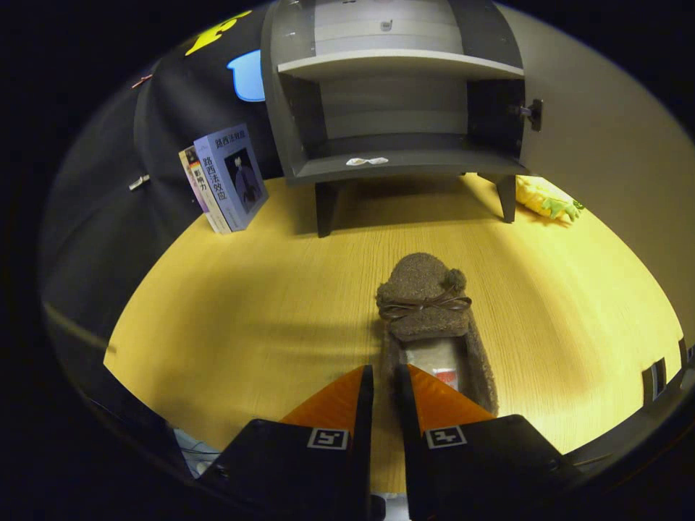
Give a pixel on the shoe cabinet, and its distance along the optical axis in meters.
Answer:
(394,94), 0.419 meters

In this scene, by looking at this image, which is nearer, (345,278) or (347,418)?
(347,418)

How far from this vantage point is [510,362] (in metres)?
0.17

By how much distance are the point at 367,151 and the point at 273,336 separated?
0.34m

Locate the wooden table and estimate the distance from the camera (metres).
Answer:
(243, 311), 0.295 metres

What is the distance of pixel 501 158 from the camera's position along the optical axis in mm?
288

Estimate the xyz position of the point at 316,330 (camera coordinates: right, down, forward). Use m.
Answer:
(-0.037, 0.089, 0.255)

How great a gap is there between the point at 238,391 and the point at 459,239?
379 millimetres

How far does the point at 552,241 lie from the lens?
0.29 metres

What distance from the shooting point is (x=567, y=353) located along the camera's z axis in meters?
0.15

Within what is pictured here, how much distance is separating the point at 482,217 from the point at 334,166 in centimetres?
27.0

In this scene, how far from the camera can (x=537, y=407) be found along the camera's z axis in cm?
12.5

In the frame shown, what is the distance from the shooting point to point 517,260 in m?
0.28

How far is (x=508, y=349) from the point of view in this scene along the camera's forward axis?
18.6cm

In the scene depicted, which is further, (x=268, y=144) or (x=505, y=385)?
(x=268, y=144)

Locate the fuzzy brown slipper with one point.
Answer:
(431, 318)

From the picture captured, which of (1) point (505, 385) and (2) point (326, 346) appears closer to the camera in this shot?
(1) point (505, 385)

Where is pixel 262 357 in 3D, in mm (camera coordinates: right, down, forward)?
(-101, 123, 236)

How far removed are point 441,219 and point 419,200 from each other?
3.29 inches

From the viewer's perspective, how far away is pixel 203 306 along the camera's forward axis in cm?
31.4
